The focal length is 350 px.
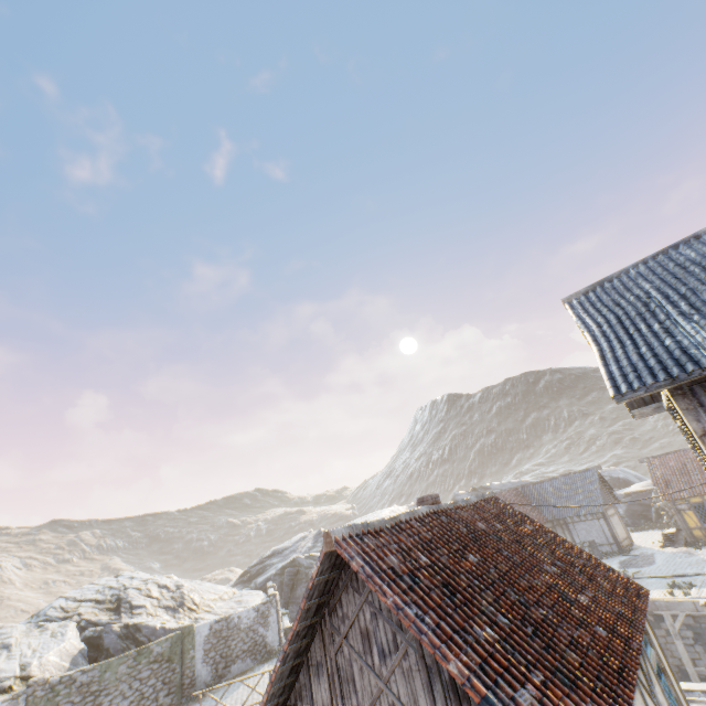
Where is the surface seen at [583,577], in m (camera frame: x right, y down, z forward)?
(5.45, 5.32, 8.37)

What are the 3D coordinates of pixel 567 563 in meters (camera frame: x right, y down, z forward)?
(5.34, 5.23, 8.78)

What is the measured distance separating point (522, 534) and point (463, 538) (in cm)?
267

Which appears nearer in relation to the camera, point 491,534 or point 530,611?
point 530,611

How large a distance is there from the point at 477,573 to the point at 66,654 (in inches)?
913

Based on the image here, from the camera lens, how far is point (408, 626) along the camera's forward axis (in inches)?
196

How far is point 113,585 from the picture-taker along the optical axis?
27.8 meters

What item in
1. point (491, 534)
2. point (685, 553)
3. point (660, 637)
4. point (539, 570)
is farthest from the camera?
point (685, 553)

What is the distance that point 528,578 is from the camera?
7336mm

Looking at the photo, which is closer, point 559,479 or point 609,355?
point 609,355

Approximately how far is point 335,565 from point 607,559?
28.7 m

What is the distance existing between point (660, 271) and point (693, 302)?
4.61ft

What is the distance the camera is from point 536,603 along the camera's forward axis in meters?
6.55

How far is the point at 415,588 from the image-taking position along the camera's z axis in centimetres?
566

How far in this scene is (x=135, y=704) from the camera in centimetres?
1677

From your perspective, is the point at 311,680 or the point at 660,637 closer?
the point at 311,680

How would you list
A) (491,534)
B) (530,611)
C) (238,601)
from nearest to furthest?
1. (530,611)
2. (491,534)
3. (238,601)

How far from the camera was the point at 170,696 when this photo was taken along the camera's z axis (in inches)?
701

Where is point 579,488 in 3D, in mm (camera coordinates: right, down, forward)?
(18884, 11257, 29406)

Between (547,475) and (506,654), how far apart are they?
265 ft

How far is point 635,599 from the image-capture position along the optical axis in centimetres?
824

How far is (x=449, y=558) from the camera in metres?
7.00

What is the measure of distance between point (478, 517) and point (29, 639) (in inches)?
946
